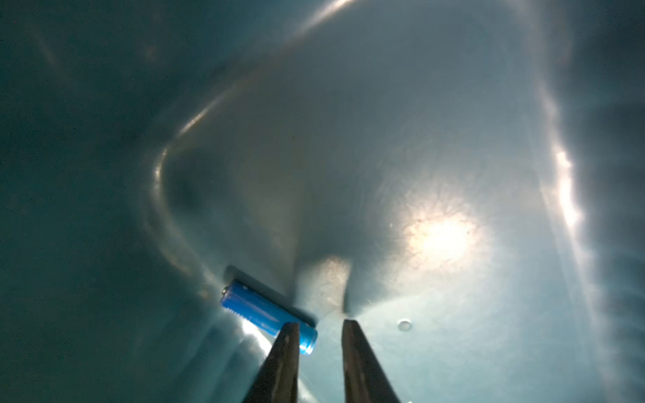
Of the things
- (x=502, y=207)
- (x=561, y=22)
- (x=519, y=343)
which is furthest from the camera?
(x=519, y=343)

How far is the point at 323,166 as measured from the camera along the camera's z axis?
80 millimetres

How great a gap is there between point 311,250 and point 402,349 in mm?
63

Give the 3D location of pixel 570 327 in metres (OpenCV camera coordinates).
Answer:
(0.096, 0.045, 0.091)

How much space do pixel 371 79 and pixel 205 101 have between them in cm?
5.2

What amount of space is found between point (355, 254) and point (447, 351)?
6.2 cm

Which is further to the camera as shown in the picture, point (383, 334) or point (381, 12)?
point (383, 334)

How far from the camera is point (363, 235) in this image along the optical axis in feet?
0.291

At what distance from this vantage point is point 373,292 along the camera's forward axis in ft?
0.322

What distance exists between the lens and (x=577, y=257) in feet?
0.262

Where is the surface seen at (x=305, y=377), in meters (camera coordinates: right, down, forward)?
(-0.009, 0.087, 0.126)

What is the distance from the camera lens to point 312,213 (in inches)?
3.47

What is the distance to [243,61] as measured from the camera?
0.069m

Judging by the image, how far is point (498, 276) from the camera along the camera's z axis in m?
0.087

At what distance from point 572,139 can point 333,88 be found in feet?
0.223

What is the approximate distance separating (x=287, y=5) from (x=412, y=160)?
54mm

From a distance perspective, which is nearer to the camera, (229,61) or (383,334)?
(229,61)

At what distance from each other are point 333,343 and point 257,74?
0.110 meters

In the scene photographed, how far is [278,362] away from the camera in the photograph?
72 millimetres

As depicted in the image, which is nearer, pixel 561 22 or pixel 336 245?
pixel 561 22

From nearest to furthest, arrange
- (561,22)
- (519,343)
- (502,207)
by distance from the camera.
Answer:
(561,22)
(502,207)
(519,343)

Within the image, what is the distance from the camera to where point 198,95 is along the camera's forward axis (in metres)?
0.075

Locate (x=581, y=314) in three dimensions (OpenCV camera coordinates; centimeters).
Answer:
(9.7, 4.0, 8.9)
